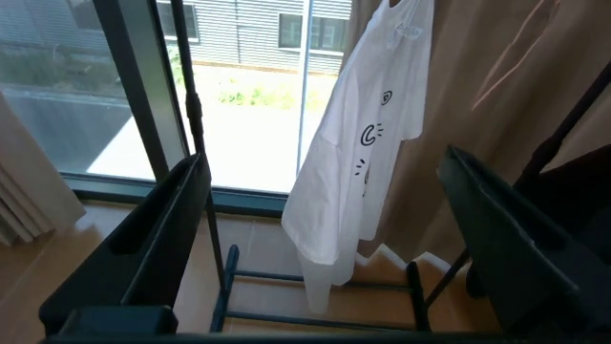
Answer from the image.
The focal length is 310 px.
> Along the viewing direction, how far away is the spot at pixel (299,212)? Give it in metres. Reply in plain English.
Seen from the camera, the spot at pixel (299,212) lies at a depth of 0.495 m.
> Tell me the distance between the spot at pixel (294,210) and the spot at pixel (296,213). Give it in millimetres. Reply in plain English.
The Euclidean distance from the spot at pixel (294,210) to the spot at pixel (296,213) measures 6 mm.
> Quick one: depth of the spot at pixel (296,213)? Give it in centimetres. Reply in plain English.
Looking through the camera, the spot at pixel (296,213) is about 49.6 cm away.
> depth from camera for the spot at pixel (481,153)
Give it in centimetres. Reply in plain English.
The spot at pixel (481,153) lies at roughly 86.9 cm from the camera.
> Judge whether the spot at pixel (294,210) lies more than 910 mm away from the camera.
no
